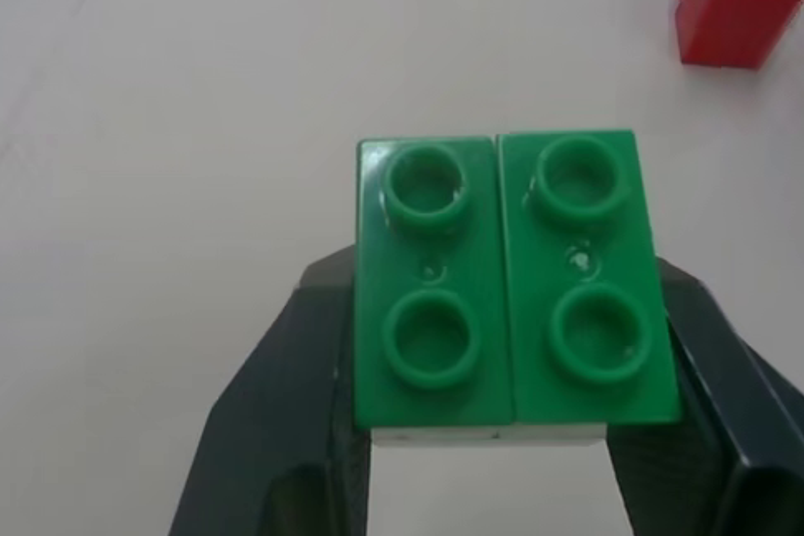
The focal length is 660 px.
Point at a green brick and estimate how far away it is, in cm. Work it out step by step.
Pixel: (430, 354)
Edges: (428, 140), (433, 426)
Apparent size = sqrt((433 - 428)^2 + (426 - 140)^2) = 286 px
Actual size: about 3.0 cm
Distance = focal length * actual size / apparent size = 660 * 3.0 / 286 = 6.9 cm
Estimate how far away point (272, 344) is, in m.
0.070
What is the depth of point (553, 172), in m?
0.073
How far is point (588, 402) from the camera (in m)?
0.065
